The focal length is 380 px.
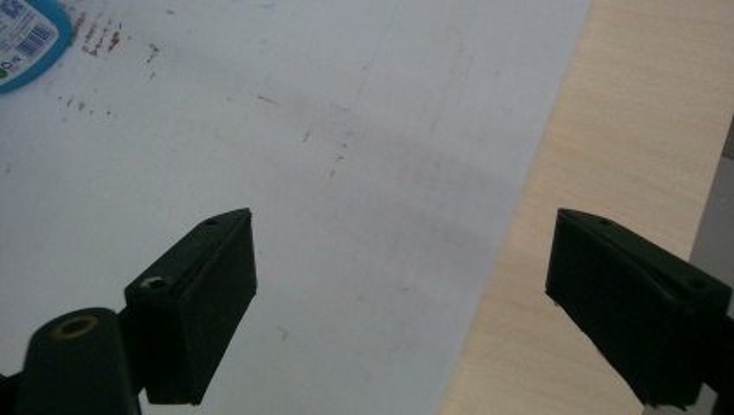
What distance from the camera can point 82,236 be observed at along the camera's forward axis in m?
0.259

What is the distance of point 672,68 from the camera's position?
0.842ft

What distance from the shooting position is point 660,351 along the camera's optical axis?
67 millimetres

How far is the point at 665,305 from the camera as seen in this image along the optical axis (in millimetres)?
65

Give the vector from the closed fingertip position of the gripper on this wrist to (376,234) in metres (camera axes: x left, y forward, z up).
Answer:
(0.002, 0.130, -0.011)

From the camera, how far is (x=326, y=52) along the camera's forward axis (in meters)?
0.265

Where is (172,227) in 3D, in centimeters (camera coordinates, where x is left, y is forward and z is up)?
(13.1, 25.4, -1.4)

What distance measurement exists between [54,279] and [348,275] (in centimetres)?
20.3

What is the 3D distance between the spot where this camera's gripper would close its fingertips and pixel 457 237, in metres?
0.135

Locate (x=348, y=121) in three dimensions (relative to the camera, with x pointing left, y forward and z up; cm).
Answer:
(1.2, 25.5, 5.8)

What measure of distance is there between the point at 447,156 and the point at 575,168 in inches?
3.46

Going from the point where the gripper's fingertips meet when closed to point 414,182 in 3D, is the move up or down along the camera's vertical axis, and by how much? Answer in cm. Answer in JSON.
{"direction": "up", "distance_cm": 2.3}

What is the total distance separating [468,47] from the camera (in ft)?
0.842

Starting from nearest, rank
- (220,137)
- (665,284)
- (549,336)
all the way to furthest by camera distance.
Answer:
(665,284)
(549,336)
(220,137)

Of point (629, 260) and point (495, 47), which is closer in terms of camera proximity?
point (629, 260)

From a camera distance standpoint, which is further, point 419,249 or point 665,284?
point 419,249

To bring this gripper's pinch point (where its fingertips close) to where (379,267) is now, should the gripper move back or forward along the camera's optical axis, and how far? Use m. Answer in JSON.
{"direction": "forward", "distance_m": 0.126}

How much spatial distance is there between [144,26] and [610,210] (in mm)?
357

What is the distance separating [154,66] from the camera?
0.900ft

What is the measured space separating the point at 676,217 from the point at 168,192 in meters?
0.337

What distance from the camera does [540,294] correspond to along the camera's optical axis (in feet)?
0.792

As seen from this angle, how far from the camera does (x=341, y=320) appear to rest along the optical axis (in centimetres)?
23.5

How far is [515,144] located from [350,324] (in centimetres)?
15.6

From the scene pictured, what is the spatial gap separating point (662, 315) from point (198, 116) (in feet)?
0.903

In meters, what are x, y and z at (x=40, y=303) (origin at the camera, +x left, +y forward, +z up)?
(0.221, 0.254, -0.066)

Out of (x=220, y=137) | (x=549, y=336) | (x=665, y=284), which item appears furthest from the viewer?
(x=220, y=137)
